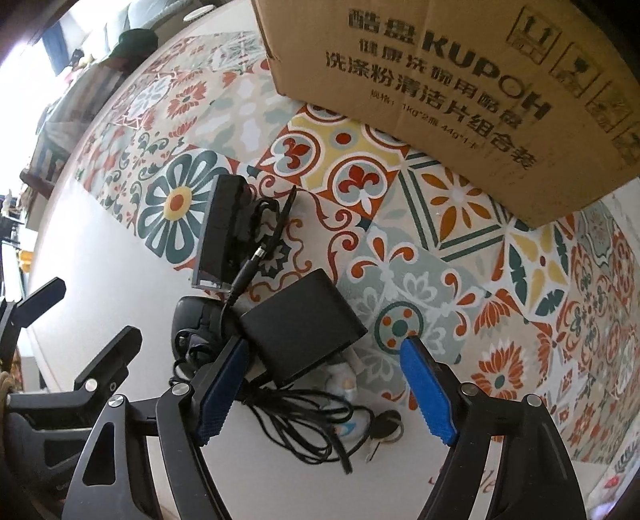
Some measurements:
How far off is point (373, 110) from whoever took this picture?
13.3cm.
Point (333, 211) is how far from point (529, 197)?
13.3cm.
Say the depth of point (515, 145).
8.8cm.
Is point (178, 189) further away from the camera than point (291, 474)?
Yes.
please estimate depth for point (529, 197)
11.2cm.
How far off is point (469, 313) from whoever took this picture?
13.8cm.
